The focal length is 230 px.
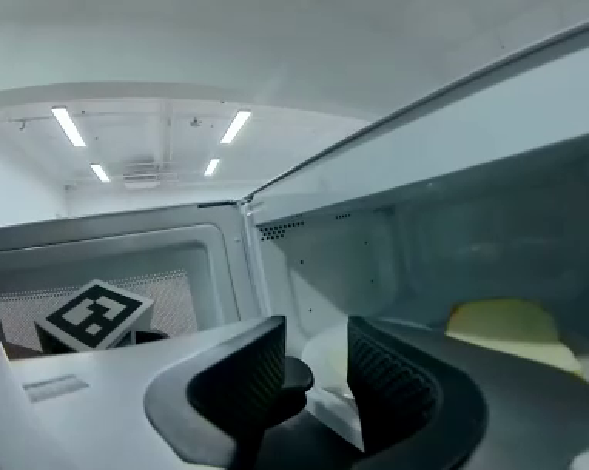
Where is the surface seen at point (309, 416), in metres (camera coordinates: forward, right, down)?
(0.231, 0.013, 0.205)

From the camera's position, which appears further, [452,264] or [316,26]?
[316,26]

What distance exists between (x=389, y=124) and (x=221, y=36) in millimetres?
2333

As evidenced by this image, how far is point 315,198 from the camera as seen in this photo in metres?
0.150

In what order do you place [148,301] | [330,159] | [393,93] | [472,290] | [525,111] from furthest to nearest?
[393,93]
[472,290]
[148,301]
[330,159]
[525,111]

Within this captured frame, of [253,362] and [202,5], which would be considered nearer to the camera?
[253,362]

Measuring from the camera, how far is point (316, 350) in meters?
0.270

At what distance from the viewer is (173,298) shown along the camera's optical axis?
223mm

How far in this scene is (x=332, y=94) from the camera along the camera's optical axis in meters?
2.123

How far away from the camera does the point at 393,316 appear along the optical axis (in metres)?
0.338

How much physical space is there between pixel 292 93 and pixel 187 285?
2184mm

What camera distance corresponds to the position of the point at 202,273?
233 mm

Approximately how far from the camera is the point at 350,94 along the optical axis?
2225 millimetres

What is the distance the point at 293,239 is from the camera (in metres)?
0.269

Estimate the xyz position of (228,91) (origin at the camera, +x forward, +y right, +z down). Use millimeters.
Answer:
(1721, -575, -1192)

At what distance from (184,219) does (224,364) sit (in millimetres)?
183

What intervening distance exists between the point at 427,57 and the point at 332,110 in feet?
6.811

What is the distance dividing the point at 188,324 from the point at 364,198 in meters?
0.213

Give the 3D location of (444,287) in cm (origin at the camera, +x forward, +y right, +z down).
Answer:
(32.7, 23.6, 8.9)

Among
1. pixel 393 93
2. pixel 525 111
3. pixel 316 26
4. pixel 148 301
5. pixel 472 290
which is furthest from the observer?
pixel 393 93

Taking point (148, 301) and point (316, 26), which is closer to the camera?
point (148, 301)

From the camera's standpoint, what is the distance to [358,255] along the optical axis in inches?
13.60

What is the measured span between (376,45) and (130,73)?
9.183 ft
